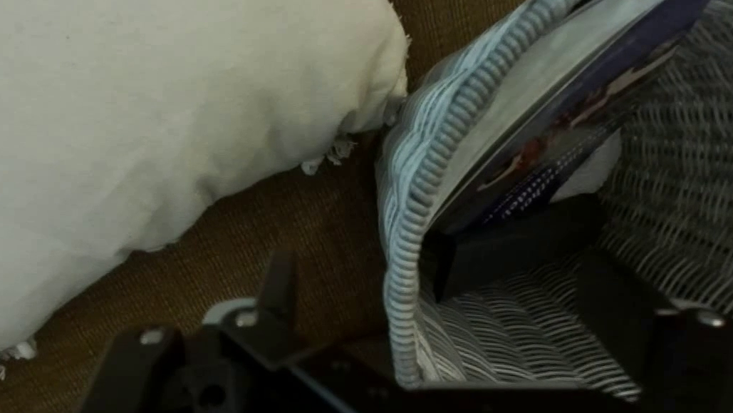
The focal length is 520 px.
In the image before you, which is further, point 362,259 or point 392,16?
point 362,259

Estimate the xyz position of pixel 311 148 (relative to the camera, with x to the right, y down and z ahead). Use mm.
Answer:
(-35, -37, 333)

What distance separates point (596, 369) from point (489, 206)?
124 millimetres

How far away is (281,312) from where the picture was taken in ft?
0.415

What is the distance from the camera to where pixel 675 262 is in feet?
1.236

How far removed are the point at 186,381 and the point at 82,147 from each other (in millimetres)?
188

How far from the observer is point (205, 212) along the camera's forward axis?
0.404m

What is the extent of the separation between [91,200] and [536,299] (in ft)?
1.064

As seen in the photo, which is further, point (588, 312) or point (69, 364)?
point (69, 364)

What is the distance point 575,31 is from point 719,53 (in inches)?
6.88

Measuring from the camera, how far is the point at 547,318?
0.397 metres

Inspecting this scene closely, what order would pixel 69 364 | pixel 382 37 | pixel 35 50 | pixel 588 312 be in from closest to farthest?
pixel 588 312
pixel 35 50
pixel 382 37
pixel 69 364

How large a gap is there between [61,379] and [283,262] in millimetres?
373

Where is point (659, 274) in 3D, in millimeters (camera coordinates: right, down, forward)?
(207, 49, 382)

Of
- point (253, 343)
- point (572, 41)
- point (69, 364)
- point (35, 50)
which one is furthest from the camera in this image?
point (69, 364)

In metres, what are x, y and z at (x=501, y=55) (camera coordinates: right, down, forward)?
(0.041, -0.046, 0.162)

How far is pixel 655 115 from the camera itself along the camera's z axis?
38.9 cm

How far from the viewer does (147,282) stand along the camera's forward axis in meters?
0.408

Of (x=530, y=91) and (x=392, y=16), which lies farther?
(x=392, y=16)

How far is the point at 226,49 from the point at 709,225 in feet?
1.071

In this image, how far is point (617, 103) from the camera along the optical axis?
31.7 cm

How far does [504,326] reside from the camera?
38.0 cm

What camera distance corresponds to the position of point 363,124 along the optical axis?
35.2 cm
